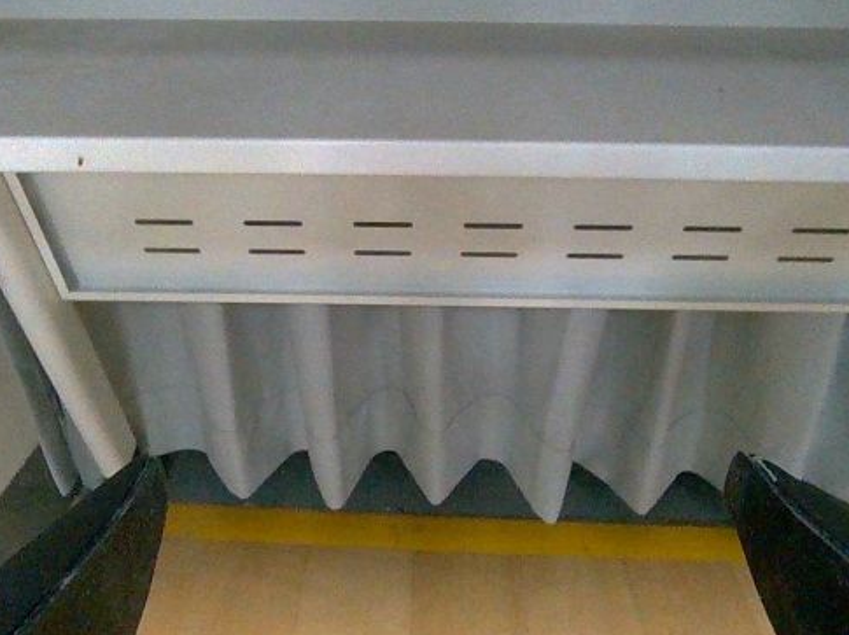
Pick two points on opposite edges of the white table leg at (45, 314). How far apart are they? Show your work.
True size ≈ 4.1 cm
Edge pixels: (22, 327), (68, 302)
Size in pixels = √((68 - 22)² + (327 - 302)²) = 52 px
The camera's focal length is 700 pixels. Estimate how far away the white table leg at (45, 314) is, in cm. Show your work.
Depth = focal length · true size / size in pixels = 700 · 4.1 / 52 = 55.2 cm
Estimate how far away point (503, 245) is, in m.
0.553
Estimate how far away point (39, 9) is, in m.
0.525
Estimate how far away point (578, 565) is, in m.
0.729
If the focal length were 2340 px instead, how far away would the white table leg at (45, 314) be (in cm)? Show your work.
Depth = focal length · true size / size in pixels = 2340 · 4.1 / 52 = 184.5 cm
